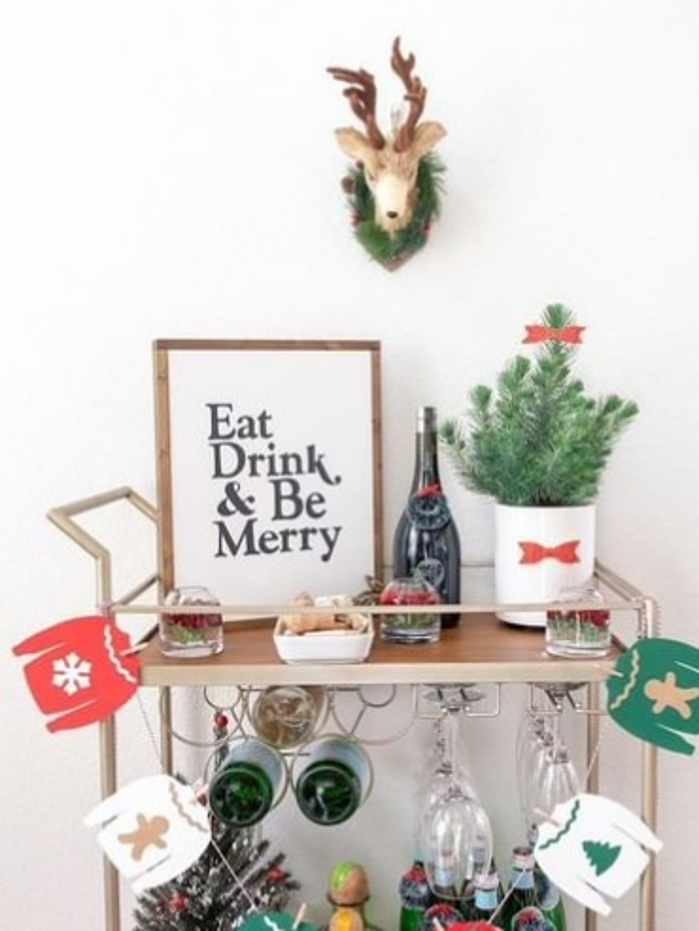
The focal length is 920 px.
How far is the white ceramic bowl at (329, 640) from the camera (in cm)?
96.3
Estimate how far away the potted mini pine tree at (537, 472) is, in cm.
107.8
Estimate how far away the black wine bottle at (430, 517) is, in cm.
116.2
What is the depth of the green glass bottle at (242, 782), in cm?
105.8
